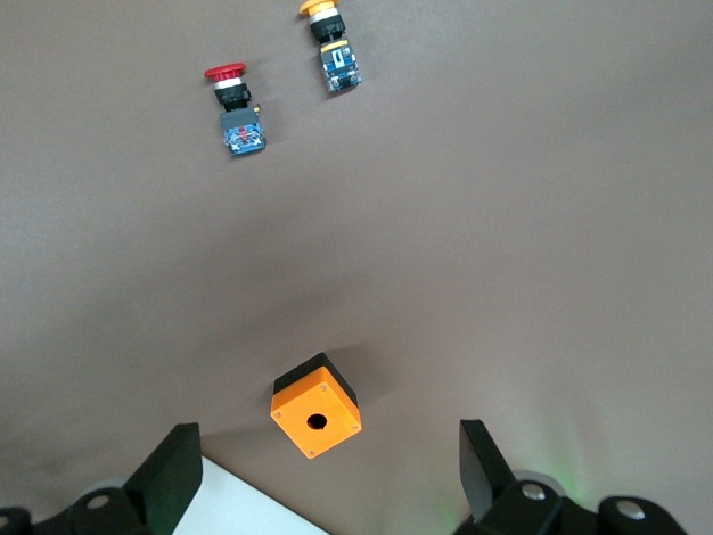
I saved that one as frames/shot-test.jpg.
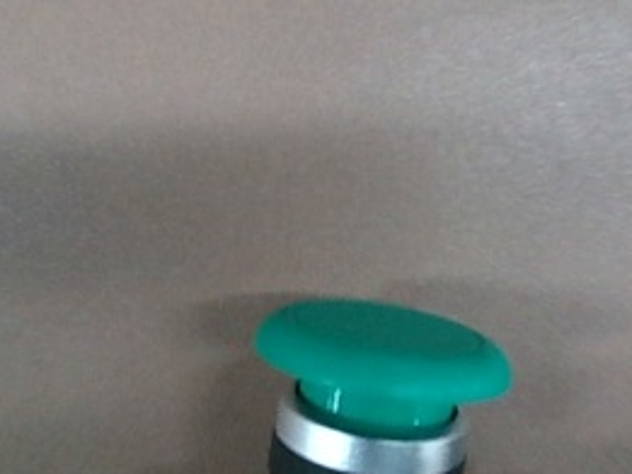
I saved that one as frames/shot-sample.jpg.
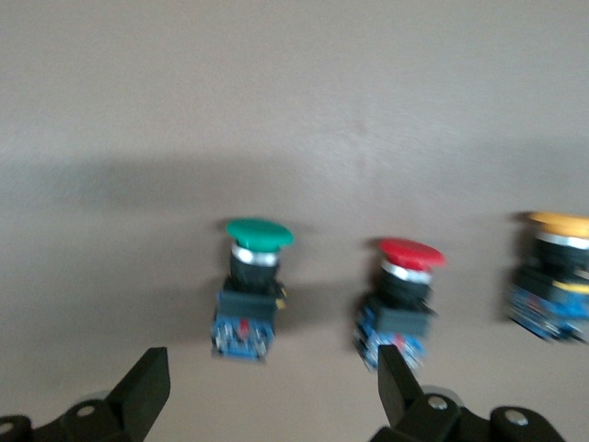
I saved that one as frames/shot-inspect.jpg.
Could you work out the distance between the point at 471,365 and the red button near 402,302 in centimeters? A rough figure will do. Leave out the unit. 9
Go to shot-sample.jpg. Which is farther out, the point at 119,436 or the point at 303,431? point at 119,436
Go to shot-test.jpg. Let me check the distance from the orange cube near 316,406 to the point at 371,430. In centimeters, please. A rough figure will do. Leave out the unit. 13
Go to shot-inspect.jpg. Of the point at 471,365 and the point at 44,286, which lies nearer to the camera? point at 44,286
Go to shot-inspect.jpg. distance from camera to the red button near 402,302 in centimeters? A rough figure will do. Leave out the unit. 21
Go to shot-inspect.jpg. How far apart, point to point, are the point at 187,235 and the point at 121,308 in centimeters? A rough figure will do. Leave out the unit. 6
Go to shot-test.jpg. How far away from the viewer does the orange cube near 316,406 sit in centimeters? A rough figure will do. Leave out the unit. 47
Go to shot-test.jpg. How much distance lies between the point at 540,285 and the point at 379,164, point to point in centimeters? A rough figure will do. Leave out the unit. 24
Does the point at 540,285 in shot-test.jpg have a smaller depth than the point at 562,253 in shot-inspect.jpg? No.
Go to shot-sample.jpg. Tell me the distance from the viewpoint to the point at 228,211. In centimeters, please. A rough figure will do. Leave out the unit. 17
